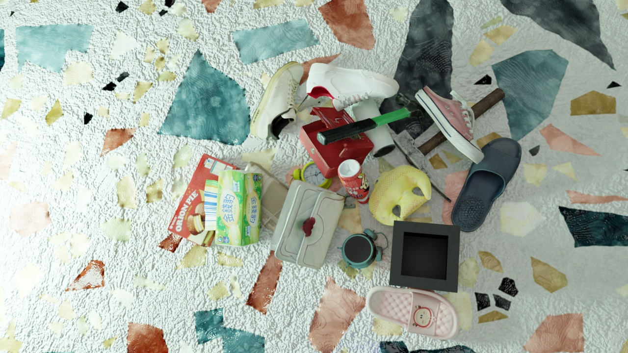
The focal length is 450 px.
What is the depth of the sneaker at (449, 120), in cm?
109.5
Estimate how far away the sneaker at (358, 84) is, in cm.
114.6
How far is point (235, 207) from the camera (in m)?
1.11
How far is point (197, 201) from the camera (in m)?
1.22
